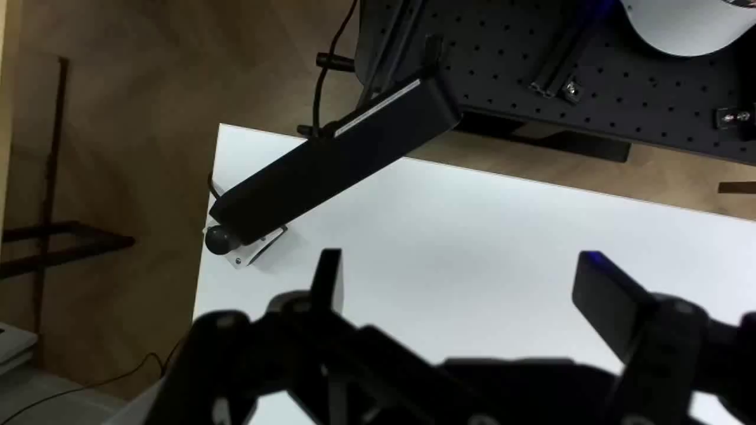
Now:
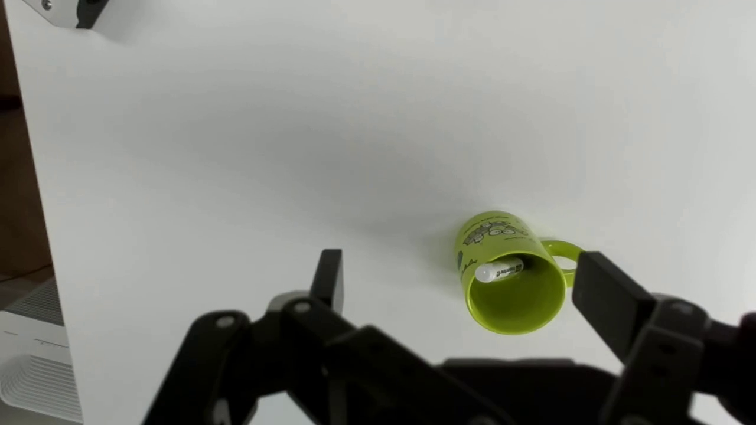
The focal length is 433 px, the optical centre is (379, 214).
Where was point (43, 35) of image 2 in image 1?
[221, 263]
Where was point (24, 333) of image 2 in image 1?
out of view
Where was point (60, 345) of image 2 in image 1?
out of view
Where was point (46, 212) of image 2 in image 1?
hidden
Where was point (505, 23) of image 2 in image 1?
[514, 288]
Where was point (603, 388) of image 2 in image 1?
on the gripper
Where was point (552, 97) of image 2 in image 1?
[546, 336]
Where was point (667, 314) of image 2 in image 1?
on the gripper
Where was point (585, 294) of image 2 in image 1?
on the gripper
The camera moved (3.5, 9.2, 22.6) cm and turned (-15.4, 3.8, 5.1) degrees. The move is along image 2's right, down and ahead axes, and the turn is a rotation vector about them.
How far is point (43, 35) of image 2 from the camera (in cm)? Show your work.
In image 1: (221, 263)
Lens distortion: small
With the camera's turn undone = (221, 263) rotated by (15.4, -3.8, -5.1) degrees = (187, 161)
Shift in x = 187 - 43 = 144 px
Pixels from centre = 187 - 379 = -192 px
Depth = (focal length · move right - pixels from centre · move ahead) / shift = (433 · 3.5 - (-192) · 22.6) / 144 = (1515.5 - (-4339.2)) / 144 = 5854.7 / 144 = 40.7 cm
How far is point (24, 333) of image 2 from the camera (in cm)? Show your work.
In image 1: out of view, so can't triangulate
Depth ≈ 82.5 cm
